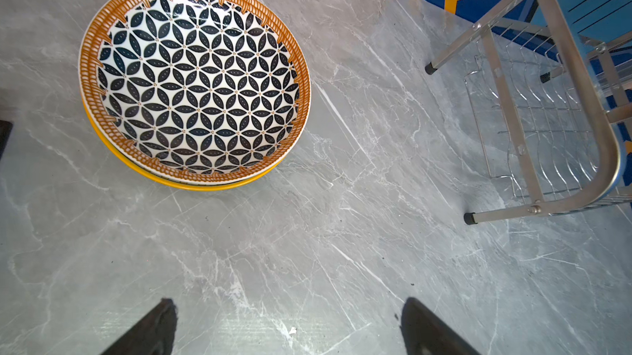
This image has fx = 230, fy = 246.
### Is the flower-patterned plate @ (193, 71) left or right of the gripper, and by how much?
4.1 inches left.

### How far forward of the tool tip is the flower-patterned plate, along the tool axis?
Approx. 8.3 inches.

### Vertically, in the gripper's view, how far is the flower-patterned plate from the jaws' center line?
2.8 inches up.

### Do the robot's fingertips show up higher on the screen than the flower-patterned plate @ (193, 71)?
No.

